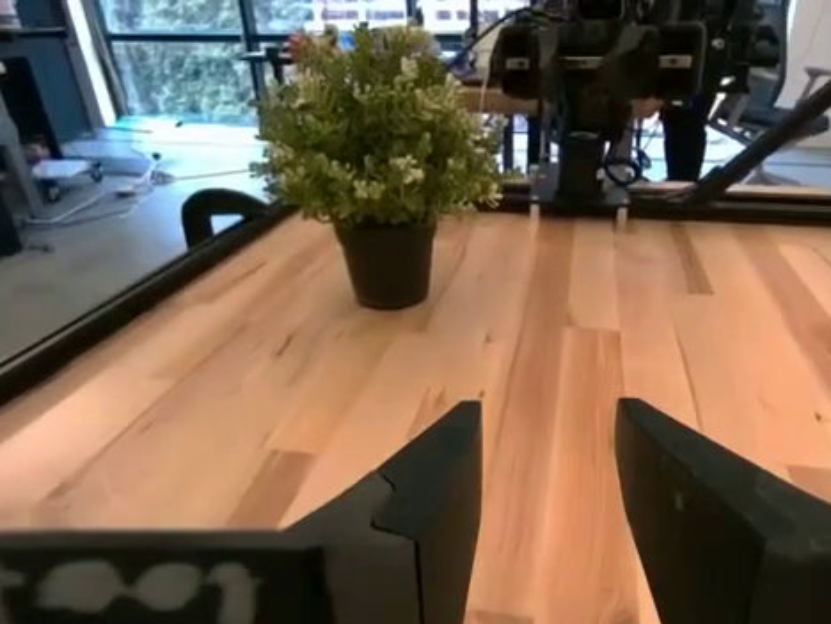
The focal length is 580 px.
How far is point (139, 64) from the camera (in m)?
4.314
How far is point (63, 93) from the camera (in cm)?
383.1
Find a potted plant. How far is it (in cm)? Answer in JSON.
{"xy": [380, 152], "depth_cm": 40.3}
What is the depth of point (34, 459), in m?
0.326
